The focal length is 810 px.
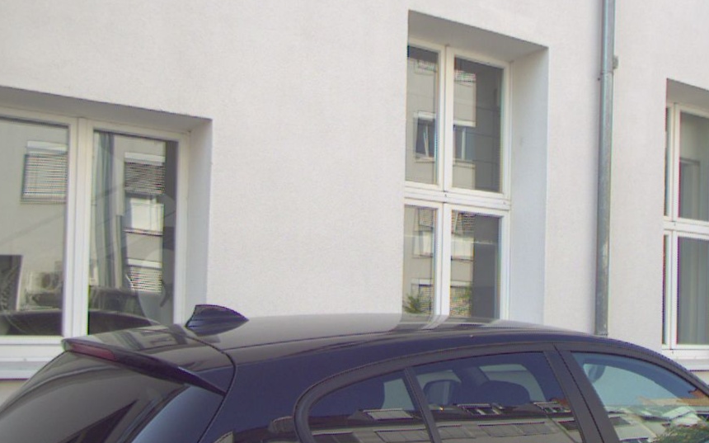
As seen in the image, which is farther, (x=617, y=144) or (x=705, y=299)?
(x=705, y=299)

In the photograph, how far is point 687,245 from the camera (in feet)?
27.9

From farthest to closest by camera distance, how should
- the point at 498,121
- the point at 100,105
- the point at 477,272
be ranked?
the point at 477,272 → the point at 498,121 → the point at 100,105

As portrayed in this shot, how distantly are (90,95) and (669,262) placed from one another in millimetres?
6545

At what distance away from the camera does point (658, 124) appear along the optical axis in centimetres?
749

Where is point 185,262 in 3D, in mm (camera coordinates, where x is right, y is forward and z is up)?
(-1047, 5007, -251)

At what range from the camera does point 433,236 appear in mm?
6304

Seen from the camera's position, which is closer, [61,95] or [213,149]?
[61,95]

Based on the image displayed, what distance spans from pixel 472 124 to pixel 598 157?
1411 millimetres

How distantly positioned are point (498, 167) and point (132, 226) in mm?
4194

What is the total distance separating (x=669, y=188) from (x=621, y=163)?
1.23 meters

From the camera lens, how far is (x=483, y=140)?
757 centimetres

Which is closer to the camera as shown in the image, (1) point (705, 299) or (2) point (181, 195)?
(2) point (181, 195)

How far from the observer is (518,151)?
6655 millimetres

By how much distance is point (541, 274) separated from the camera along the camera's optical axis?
639 cm

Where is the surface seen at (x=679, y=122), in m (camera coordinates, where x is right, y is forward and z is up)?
(3.33, 8.58, 0.96)

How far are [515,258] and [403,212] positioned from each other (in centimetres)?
101

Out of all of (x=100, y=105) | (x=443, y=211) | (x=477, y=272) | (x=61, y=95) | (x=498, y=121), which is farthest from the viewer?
(x=477, y=272)

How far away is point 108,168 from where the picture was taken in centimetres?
888

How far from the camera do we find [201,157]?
16.1 feet

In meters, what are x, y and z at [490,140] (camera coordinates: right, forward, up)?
(1.15, 6.98, 0.64)

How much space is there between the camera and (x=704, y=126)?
843 centimetres

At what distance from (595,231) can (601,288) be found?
501 millimetres
